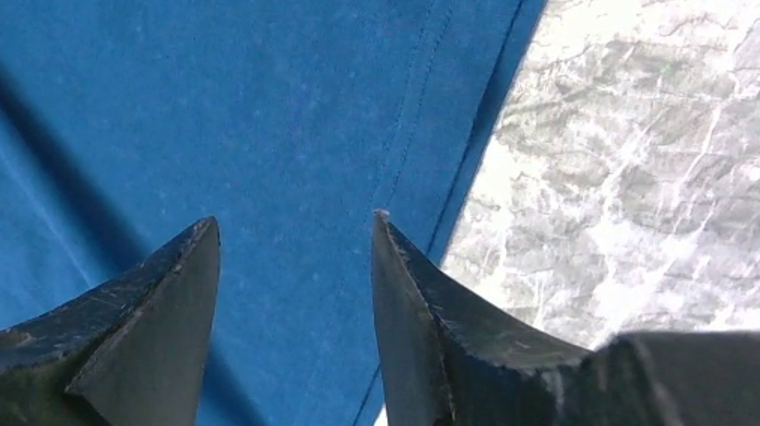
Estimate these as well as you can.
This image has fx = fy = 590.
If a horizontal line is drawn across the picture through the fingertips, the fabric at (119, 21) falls above it.
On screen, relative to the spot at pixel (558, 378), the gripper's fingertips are higher.
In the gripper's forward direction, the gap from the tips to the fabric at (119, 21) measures 117 mm.
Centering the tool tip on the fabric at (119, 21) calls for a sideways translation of 76 mm to the left.
